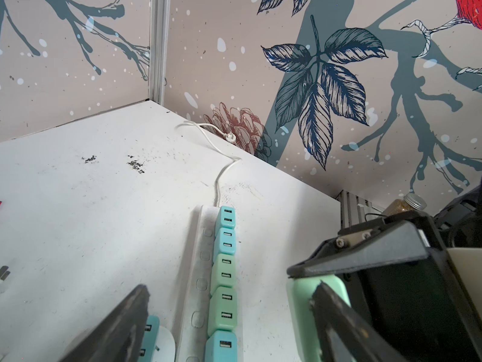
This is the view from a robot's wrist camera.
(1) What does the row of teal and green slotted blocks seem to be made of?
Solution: The blocks seem to be made of plastic.
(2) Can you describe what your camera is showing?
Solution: A white tabletop holds a strip of teal and green slotted blocks with a white cord, with a dark mechanism holding a green piece at the right and plant-patterned walls behind.
(3) sideways offset the white power strip at x=196, y=282 vs gripper
Measure in cm. Just the number. Use signs: + is left.
Solution: +4.6
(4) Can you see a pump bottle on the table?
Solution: No, there isn't one.
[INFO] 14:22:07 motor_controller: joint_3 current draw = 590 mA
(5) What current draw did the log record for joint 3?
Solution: The log recorded a current draw of 590 mA for joint 3.
